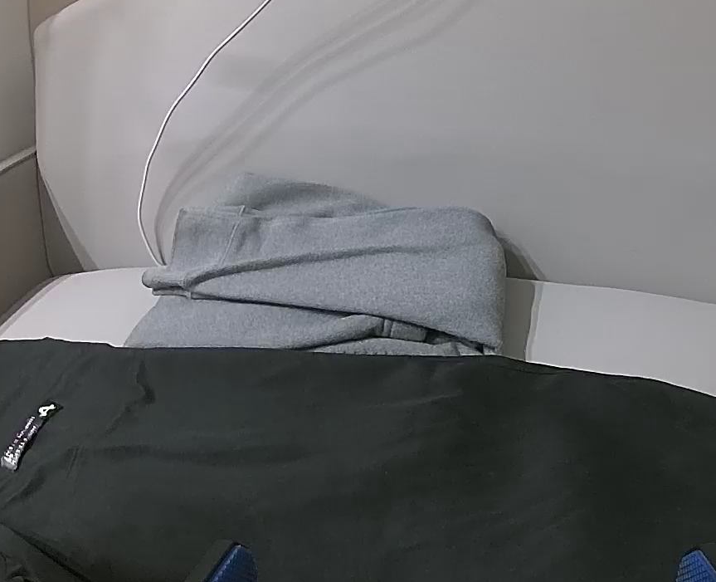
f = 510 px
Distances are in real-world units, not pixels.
(1) Estimate the distance that separates the point at (382, 325) and the point at (625, 196).
Solution: Best guess: 0.299 m.
(2) What depth would a depth sensor at the camera report for the backrest @ (526, 82)?
Solution: I'd say 0.474 m.
(3) Give the 3D distance separating the point at (85, 149) and the backrest @ (526, 82).
Solution: 0.611 m or so.
(4) So is the point at (231, 312) further from the camera than 0.6 m, would you say?
Solution: No
(5) Need depth of the point at (85, 149) from the camera.
Solution: That's 0.680 m.
(6) Where along the depth axis is the point at (306, 483), counting from the camera?
Solution: 0.283 m.
(7) Of the point at (382, 325) and the point at (625, 196), which has the smaller depth?
Solution: The point at (382, 325) is closest.
(8) how far away is the point at (295, 252) from the camera in this shot
Solution: Estimated at 0.468 m.
